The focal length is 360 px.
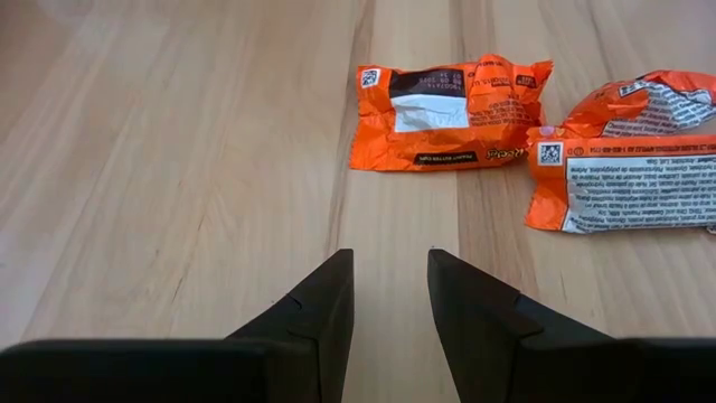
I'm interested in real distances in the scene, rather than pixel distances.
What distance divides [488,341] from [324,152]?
100 millimetres

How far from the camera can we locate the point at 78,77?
0.17 metres

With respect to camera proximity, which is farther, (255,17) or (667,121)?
(255,17)

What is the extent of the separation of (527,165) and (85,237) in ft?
0.56

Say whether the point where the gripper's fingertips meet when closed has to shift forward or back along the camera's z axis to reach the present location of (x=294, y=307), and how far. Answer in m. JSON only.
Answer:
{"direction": "back", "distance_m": 0.041}

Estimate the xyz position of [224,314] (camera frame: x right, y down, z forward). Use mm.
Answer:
(-45, 36, 118)

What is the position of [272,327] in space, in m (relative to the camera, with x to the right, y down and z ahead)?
(-0.015, 0.021, 0.061)

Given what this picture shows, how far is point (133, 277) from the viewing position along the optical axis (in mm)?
124

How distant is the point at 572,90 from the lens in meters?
0.16

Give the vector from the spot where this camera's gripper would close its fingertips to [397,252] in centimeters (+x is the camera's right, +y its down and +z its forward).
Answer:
(0.3, -0.3, 1.8)

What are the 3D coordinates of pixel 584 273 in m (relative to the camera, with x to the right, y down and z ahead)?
(0.077, 0.024, 0.124)

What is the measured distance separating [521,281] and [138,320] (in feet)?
0.42

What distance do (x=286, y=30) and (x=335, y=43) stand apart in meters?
0.03

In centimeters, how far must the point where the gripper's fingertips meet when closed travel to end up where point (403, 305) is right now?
1.8

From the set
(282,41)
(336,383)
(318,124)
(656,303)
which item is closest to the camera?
(336,383)

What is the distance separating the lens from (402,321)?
11.7cm

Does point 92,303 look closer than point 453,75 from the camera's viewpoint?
Yes

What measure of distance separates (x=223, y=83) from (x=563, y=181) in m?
0.15

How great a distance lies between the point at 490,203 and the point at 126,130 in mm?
152

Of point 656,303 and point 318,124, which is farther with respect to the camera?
point 318,124

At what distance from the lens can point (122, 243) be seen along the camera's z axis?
0.13m

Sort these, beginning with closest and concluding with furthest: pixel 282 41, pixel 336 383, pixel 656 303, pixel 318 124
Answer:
pixel 336 383
pixel 656 303
pixel 318 124
pixel 282 41

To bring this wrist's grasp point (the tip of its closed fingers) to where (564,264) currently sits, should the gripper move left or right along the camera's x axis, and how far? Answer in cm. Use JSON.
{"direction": "right", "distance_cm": 6.1}

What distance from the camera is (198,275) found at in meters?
0.12

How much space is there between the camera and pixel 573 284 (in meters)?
0.12

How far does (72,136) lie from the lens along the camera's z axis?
15.1 centimetres

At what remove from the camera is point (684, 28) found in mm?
179
